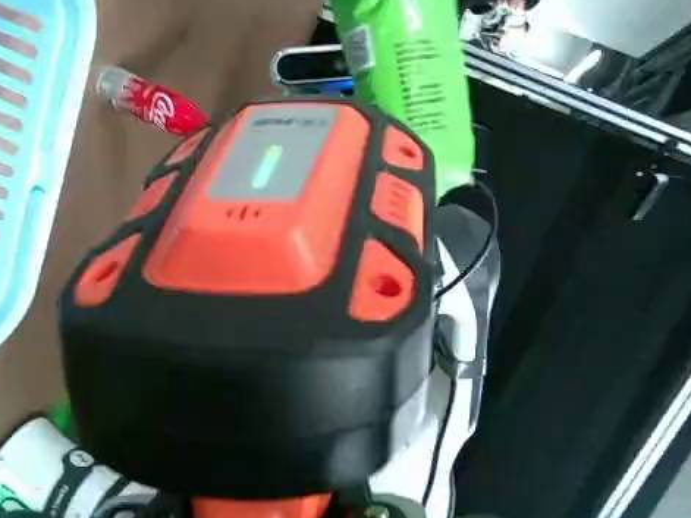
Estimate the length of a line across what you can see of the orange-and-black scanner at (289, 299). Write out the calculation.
Physical span ~ 6.0 cm
Opposite edges: (62, 296), (432, 301)
Apparent span = sqrt((432 - 62)**2 + (301 - 296)**2) = 370 px
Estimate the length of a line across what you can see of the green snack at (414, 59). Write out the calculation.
Physical span ~ 6.4 cm
Opposite edges: (352, 71), (460, 51)
Apparent span = sqrt((460 - 352)**2 + (71 - 51)**2) = 110 px
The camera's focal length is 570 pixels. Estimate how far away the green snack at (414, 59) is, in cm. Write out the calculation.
Distance from the camera = focal length * physical span / apparent span = 570 * 6.4 / 110 = 33.2 cm
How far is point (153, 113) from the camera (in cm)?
73.6
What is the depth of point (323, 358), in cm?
7.9
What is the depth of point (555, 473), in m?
1.391
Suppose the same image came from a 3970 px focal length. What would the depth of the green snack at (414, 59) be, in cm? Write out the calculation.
Distance from the camera = focal length * physical span / apparent span = 3970 * 6.4 / 110 = 231.0 cm
